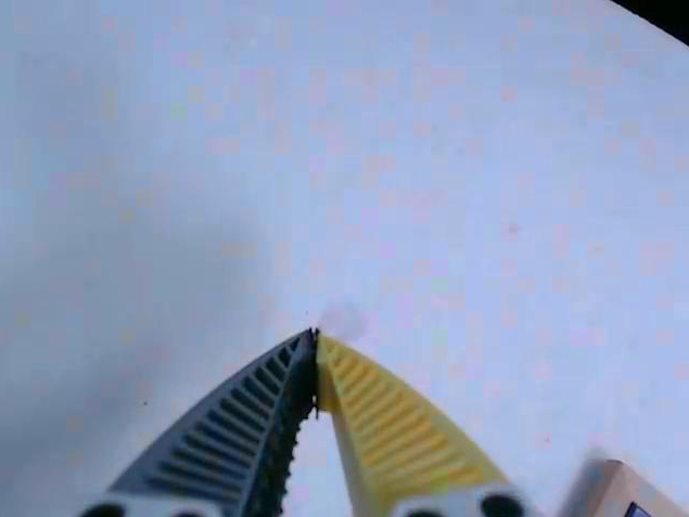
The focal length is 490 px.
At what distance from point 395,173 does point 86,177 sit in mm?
123

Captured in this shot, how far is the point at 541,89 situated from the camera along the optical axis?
0.796 feet

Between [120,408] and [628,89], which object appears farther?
[628,89]

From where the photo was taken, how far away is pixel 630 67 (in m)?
0.26

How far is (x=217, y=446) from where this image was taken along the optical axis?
85 mm

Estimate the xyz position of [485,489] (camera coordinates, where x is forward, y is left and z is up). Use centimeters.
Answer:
(7.6, -2.2, -3.6)

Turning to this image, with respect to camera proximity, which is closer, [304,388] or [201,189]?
[304,388]

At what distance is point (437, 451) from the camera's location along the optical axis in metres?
0.09

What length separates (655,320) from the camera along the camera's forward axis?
21.0cm

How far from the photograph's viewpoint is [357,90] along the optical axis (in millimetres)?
223

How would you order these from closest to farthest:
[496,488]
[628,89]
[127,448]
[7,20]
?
[496,488], [127,448], [7,20], [628,89]

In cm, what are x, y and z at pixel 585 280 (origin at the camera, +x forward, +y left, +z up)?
(21.0, -10.3, -0.9)

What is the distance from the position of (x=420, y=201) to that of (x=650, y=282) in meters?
0.11

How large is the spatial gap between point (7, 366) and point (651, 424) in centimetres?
23.6

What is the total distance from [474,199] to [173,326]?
13.4 centimetres

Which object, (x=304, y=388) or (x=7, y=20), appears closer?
(x=304, y=388)

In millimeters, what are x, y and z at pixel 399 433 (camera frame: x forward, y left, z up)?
(90, -10, -32)

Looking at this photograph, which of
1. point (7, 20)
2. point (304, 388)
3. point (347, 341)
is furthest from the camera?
point (7, 20)

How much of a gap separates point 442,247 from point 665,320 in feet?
0.34

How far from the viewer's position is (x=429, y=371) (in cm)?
18.5

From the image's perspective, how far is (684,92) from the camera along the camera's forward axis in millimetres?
260

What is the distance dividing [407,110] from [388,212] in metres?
0.05

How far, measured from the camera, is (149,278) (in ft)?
0.58
